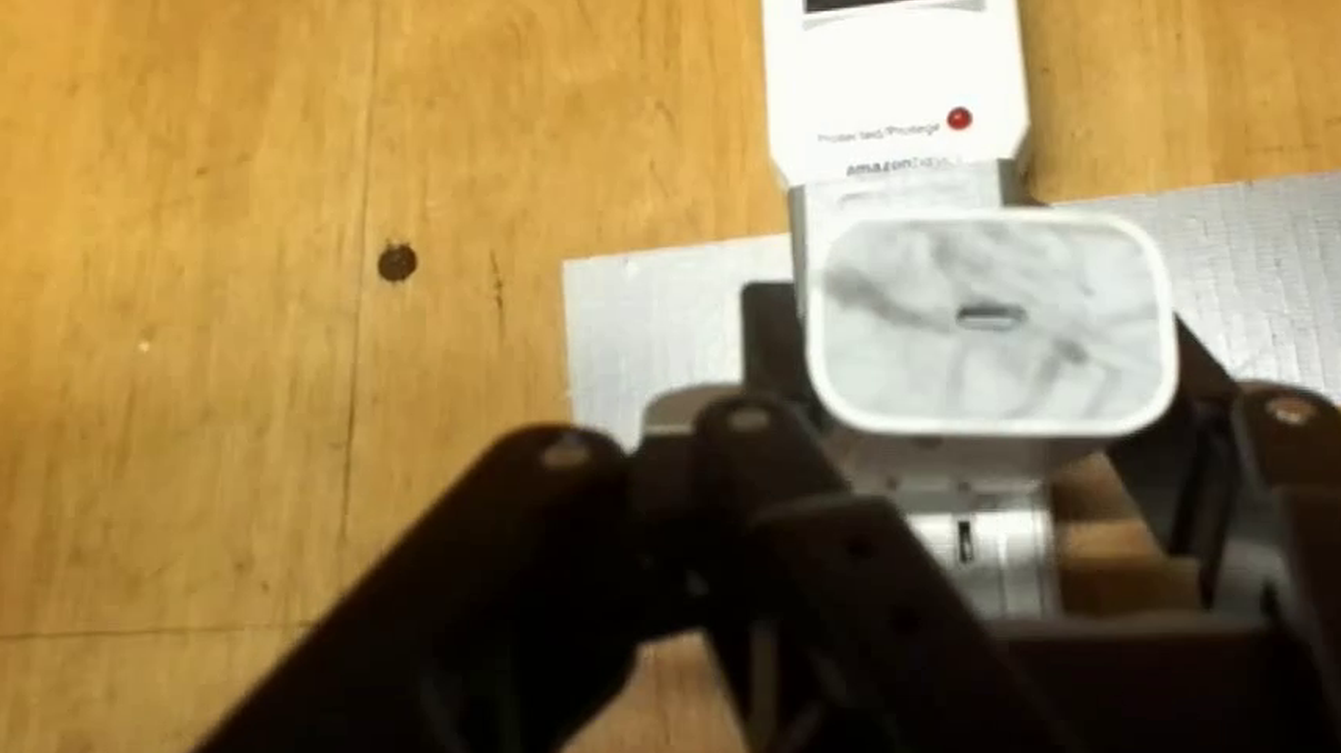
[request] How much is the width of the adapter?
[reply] 2.8 cm
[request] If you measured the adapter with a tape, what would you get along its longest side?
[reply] 4.5 cm
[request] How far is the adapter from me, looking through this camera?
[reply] 14.0 cm
